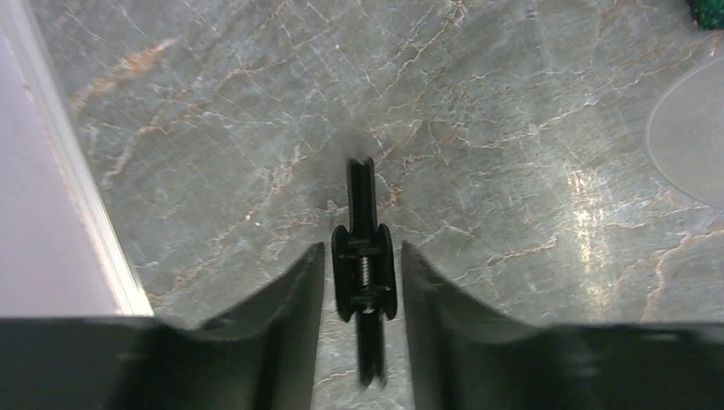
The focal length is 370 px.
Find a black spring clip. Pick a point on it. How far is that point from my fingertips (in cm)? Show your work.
Where the fingertips would meet: at (363, 252), depth ≈ 14.9 cm
Black spring clip: at (362, 196), depth ≈ 16.2 cm
Forward = object depth - fingertip depth = 16.2 - 14.9 = 1.3 cm
Right of the fingertips ≈ -0.1 cm
Down from the fingertips ≈ -2.3 cm
Straight-line distance = sqrt(forward^2 + right^2 + down^2) = sqrt(1.3^2 + (-0.1)^2 + (-2.3)^2) = 2.6 cm
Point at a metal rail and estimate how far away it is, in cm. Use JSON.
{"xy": [80, 179], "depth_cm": 20.6}
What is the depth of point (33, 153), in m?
0.199
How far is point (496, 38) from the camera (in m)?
0.163
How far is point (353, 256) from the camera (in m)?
0.148
